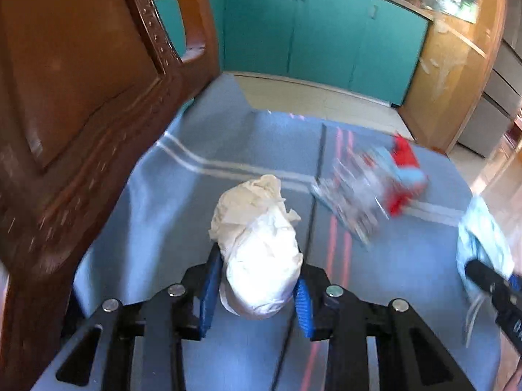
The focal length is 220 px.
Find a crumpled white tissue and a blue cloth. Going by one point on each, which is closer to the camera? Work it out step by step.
Crumpled white tissue: pixel (260, 247), depth ≈ 9.0 cm
Blue cloth: pixel (147, 222), depth ≈ 18.4 cm
Comparison: 9.0 < 18.4
Closer to the camera: crumpled white tissue
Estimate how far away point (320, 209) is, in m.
0.20
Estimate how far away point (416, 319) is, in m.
0.05
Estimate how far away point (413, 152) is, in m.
0.25
